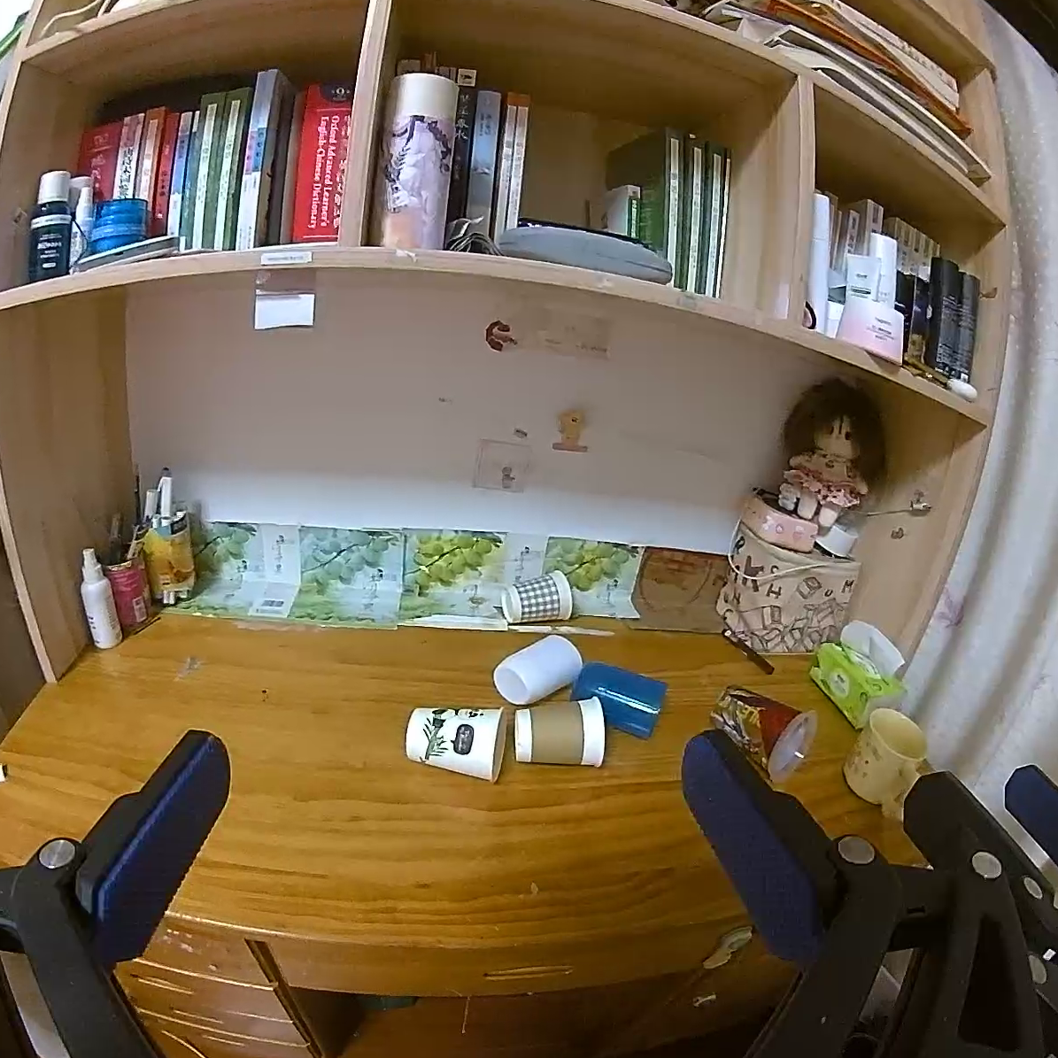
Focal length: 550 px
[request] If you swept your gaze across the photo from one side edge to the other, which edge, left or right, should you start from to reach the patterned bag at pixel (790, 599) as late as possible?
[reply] left
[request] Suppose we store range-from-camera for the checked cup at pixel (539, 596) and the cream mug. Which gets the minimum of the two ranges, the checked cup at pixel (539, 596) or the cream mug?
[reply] the cream mug
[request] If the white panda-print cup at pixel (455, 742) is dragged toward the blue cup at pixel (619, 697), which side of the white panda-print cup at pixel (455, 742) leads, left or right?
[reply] right
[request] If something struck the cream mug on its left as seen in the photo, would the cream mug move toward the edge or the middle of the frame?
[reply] the edge
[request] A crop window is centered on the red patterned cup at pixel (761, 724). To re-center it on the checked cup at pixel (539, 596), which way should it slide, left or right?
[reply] left
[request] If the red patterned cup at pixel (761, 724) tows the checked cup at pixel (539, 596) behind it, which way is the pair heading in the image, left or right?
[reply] right
